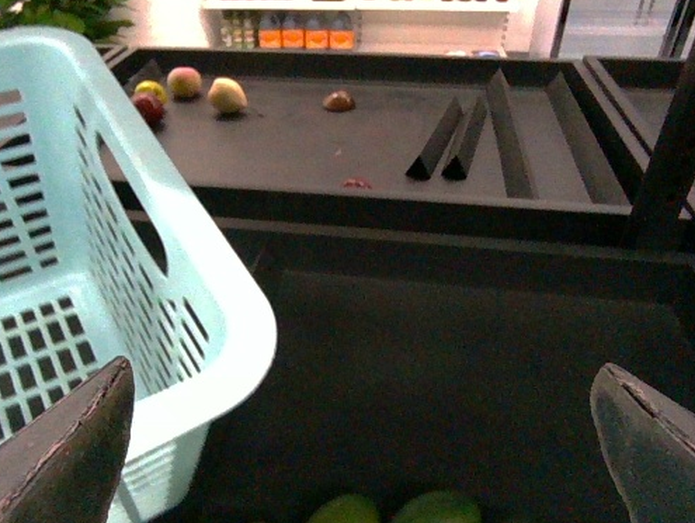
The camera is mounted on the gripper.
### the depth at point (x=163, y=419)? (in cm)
18.7 cm

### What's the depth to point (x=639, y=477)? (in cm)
9.0 cm

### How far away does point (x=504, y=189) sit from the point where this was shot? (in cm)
101.2 cm

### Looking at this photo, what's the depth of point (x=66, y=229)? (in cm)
41.2 cm

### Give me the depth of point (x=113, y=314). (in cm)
41.2 cm

